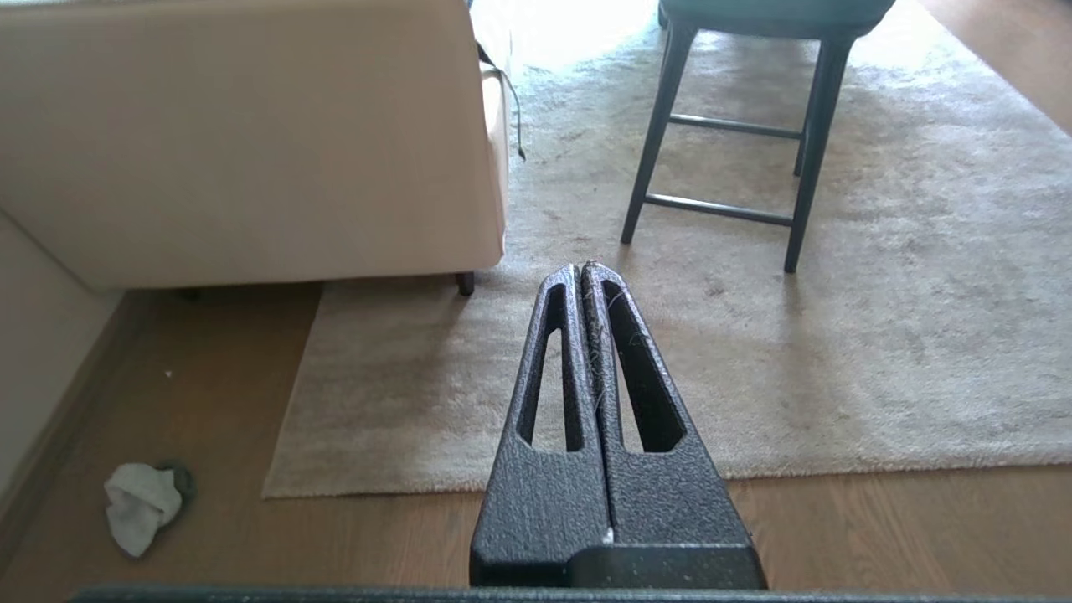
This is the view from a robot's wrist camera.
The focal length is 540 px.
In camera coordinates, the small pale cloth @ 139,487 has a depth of 35.1 inches.
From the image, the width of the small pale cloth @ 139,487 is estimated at 4.6 inches.
